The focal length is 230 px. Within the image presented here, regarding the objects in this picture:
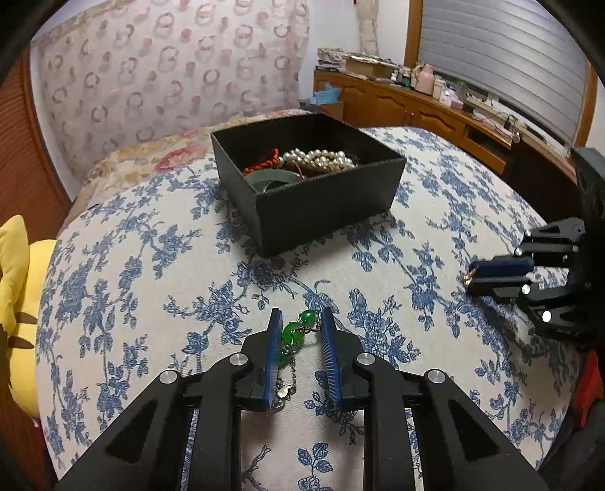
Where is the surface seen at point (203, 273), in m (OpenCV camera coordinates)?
(-0.070, 0.012, 0.156)

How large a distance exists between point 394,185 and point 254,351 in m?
0.166

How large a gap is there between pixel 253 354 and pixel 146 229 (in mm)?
173

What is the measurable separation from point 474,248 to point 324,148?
0.195 metres

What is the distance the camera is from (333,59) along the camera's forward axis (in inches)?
59.03

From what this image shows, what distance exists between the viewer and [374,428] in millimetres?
49

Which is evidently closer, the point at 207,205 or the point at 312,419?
the point at 312,419

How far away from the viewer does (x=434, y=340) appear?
0.416ft

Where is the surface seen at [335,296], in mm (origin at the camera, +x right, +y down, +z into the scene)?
(21, 25, 148)

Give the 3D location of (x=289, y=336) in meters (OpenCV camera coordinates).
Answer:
(-0.007, 0.044, 0.124)

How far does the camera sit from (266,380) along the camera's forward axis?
7.3 centimetres

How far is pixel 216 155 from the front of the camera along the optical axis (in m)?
0.190

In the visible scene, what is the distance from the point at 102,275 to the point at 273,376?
181mm

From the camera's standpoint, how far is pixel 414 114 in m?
1.143

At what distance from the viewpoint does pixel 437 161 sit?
0.291 metres

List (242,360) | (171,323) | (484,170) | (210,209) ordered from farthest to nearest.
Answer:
1. (484,170)
2. (210,209)
3. (171,323)
4. (242,360)

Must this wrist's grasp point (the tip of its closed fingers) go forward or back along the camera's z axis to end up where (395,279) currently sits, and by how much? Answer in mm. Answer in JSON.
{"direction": "forward", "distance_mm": 26}

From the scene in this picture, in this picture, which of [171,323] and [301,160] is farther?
[301,160]

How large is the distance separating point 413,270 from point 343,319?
0.230 ft

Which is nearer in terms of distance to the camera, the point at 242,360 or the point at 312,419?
the point at 242,360

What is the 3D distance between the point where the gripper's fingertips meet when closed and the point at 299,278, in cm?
3.3

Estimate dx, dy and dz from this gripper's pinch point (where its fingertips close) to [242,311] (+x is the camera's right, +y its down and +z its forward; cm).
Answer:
(-3.7, -0.1, 0.8)

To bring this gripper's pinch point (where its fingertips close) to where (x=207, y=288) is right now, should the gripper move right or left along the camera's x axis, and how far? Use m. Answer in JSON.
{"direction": "left", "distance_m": 0.064}

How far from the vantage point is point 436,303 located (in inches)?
5.68

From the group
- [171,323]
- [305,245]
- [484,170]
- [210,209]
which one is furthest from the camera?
[484,170]

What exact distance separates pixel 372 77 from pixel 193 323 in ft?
6.134

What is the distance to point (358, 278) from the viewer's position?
0.157m
